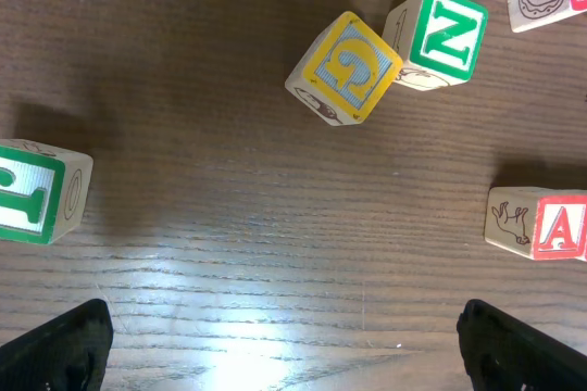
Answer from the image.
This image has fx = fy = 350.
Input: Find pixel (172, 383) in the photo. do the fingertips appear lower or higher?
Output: higher
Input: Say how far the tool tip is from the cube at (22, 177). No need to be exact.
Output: 9 centimetres
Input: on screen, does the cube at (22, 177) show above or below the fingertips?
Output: above
